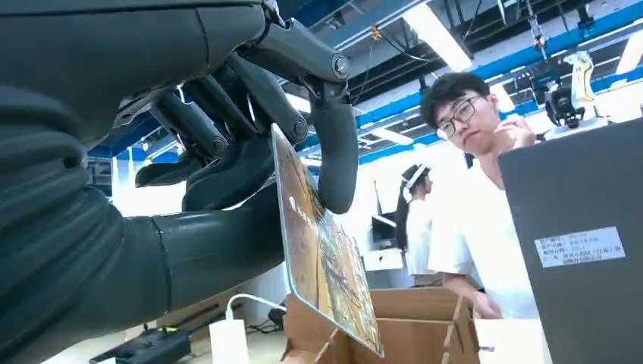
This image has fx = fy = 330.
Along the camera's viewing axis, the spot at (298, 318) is 14 inches out.
